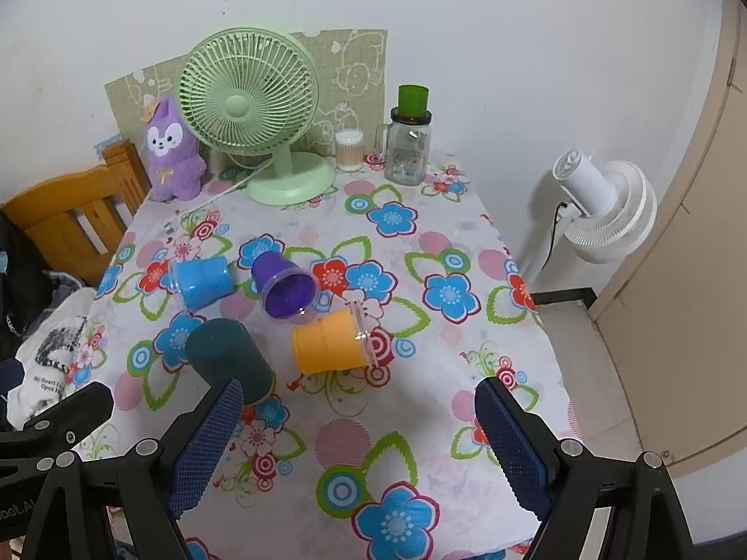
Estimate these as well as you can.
Input: What is the position of the white floor fan in centimeters, measured from the camera along the axes x right, y down, z forward?
Output: (58.0, -17.5, 56.3)
Input: Camera-frame coordinates of the purple plush toy (x right, y down, z forward), in centimeters?
Output: (-36.0, -24.8, 52.8)
